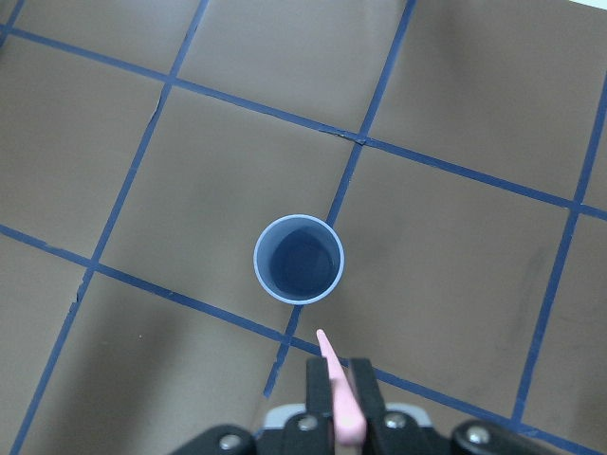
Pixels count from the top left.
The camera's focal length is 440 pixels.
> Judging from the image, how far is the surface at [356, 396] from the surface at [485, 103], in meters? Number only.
0.441
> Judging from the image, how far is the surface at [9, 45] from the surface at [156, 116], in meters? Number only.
0.229
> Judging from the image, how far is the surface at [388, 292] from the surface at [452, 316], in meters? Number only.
0.071
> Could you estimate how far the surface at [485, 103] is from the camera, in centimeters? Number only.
49.3
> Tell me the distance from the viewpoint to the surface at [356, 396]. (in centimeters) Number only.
14.1
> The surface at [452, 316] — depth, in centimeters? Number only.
46.1
